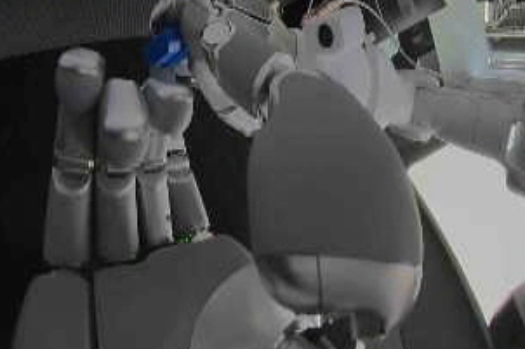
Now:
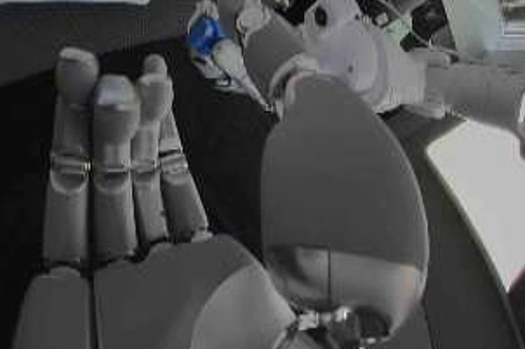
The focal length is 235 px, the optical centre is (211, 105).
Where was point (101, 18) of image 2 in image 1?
[73, 5]
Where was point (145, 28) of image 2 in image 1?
[122, 22]
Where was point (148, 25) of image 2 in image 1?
[123, 19]
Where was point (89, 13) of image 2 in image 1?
out of view
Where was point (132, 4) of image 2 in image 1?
out of view
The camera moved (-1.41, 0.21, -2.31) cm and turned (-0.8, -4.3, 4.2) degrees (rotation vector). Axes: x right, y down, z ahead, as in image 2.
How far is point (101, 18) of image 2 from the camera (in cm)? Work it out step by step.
In image 1: (73, 5)
Lens distortion: too large to triangulate
Estimated depth ≈ 31.2 cm
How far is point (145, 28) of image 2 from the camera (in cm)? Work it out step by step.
In image 1: (122, 22)
Lens distortion: too large to triangulate
Estimated depth ≈ 47.6 cm
